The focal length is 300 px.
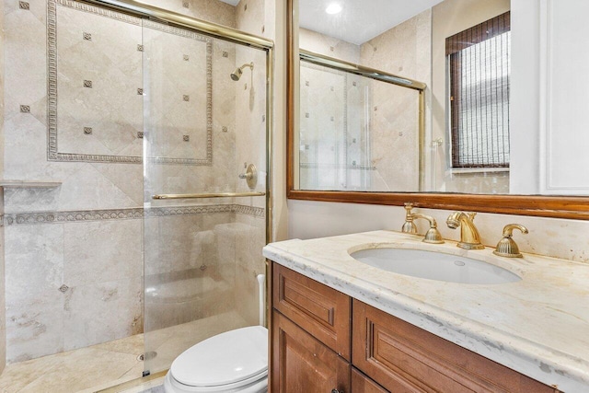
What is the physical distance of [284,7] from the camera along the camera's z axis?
1.65 m

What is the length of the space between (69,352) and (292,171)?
1728mm

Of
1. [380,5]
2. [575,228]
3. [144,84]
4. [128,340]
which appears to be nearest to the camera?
[575,228]

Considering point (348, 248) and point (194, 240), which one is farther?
point (194, 240)

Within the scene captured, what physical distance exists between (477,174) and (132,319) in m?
2.15

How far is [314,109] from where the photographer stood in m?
1.53

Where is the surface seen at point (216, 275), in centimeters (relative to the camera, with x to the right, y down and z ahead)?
(-44, 44, 167)

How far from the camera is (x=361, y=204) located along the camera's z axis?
1.21 meters

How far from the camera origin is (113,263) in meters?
1.92

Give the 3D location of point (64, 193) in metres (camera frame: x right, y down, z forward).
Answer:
(-1.37, -0.02, 1.78)

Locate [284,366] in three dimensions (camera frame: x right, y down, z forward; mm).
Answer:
(-25, 444, 776)

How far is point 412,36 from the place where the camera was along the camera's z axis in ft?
3.40

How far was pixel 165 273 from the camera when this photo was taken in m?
1.57

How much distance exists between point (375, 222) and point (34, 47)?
2.08m

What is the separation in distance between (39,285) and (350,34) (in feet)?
7.11

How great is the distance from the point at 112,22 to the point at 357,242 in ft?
6.81

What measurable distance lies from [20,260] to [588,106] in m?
2.50

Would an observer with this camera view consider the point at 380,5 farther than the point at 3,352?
No

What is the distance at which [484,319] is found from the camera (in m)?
0.39

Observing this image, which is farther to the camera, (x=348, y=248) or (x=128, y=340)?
(x=128, y=340)

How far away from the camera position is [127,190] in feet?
6.40

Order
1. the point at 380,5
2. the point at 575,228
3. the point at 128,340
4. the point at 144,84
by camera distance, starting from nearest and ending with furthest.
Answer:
the point at 575,228
the point at 380,5
the point at 144,84
the point at 128,340

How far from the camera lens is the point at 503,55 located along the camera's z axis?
0.79 metres
